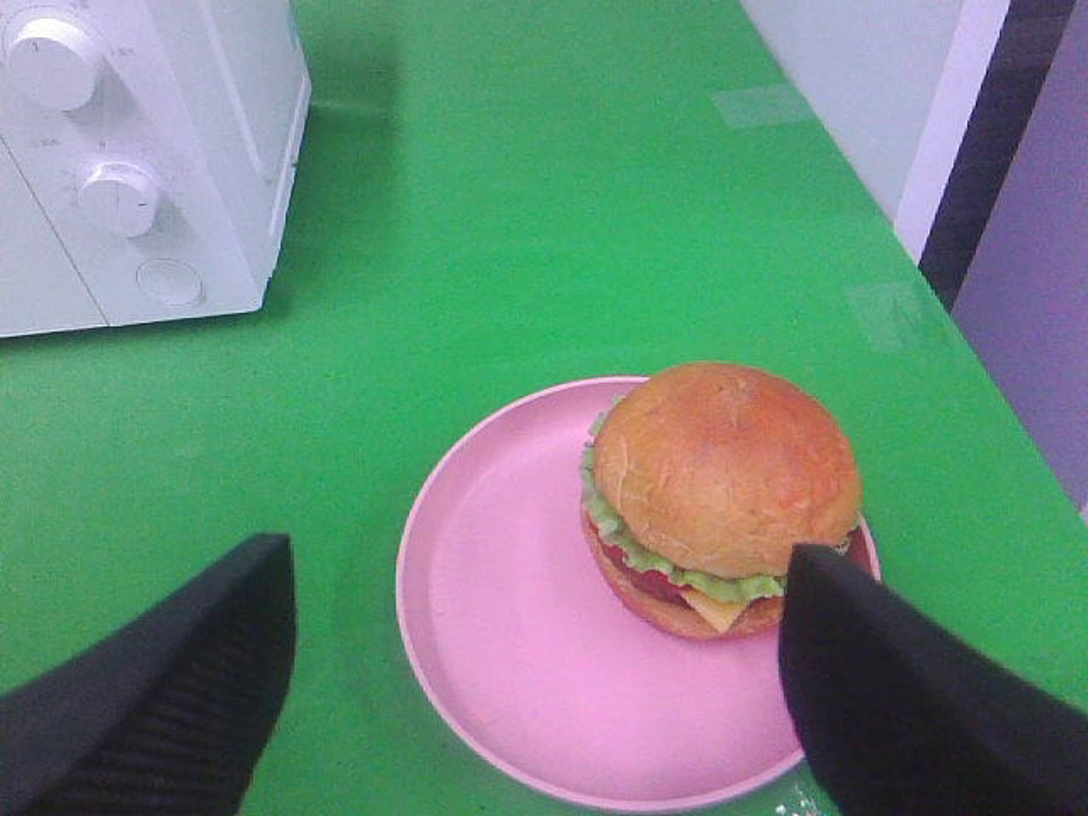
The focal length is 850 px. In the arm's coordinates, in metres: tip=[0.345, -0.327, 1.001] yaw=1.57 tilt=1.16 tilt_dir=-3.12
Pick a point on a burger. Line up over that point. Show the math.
Burger: pixel (723, 493)
Spot straight below the gripper: below the image
Gap right in the image ≈ 0.062 m
Gap up in the image ≈ 0.125 m
Image right, in the arm's axes = (cos(yaw), sin(yaw)) = (cos(1.57), sin(1.57)) = (0.001, 1.000)
Image up, in the arm's axes = (-sin(yaw), cos(yaw)) = (-1.000, 0.001)
Move = gap right * image right + gap up * image up = 0.062 * (0.001, 1.000) + 0.125 * (-1.000, 0.001) = (-0.125, 0.062) m
New position = tip + move = (0.345, -0.327) + (-0.125, 0.062) = (0.220, -0.265) m
Distance to move = sqrt((-0.125)^2 + 0.062^2) = 0.140 m
Lined up before the move (within 0.02 m)? 0.140 >= 0.02, so no
